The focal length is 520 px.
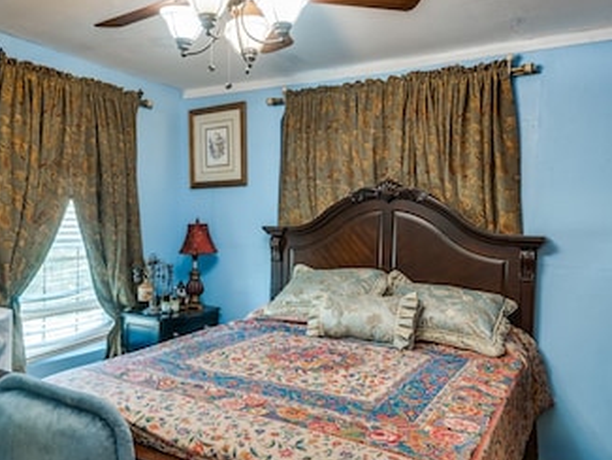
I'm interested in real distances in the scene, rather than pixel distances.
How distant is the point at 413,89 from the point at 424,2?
87 centimetres

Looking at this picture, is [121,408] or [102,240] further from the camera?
[102,240]

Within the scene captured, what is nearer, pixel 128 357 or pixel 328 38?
pixel 128 357

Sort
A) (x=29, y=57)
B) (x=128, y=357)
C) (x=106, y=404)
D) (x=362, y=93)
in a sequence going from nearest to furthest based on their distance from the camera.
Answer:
1. (x=106, y=404)
2. (x=128, y=357)
3. (x=29, y=57)
4. (x=362, y=93)

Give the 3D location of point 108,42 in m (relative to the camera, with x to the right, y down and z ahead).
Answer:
(-1.22, -1.15, 3.06)

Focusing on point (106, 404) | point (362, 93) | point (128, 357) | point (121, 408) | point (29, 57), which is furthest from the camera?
point (362, 93)

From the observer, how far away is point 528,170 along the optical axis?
10.7 feet

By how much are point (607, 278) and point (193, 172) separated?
2920mm

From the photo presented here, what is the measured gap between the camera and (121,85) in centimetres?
374

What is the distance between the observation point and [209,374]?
2.19m

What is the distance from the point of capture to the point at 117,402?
1783 millimetres

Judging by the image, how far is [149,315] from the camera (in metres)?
3.49

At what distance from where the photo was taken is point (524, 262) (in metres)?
3.17

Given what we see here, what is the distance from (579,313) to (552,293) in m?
0.17

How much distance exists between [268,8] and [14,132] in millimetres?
1954

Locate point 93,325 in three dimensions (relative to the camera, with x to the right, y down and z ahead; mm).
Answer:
(-1545, 687, 3542)

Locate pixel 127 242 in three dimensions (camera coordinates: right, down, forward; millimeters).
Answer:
(-1346, 93, 3710)

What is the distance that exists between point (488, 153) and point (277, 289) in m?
1.64

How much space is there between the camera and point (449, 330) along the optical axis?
2841mm

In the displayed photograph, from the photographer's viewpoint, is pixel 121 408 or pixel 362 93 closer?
pixel 121 408

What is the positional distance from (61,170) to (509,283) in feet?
9.31

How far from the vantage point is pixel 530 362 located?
287cm

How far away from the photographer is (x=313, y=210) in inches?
147
